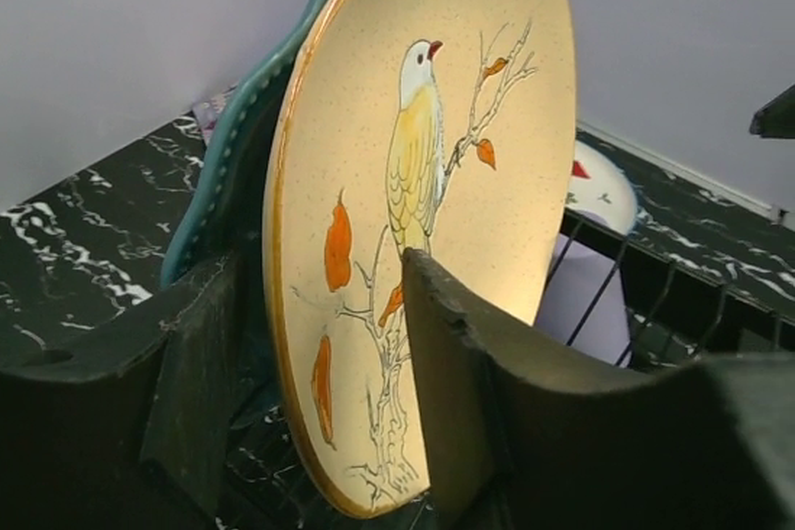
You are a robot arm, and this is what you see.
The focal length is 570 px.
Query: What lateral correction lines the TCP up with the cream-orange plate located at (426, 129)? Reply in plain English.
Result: 3.3 cm to the right, roughly.
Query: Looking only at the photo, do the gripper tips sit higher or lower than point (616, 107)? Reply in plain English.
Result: The gripper tips are lower in the photo.
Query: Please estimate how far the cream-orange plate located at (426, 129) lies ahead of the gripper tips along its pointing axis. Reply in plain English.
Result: Approximately 5.6 cm.
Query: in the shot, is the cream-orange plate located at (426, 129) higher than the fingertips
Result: Yes.
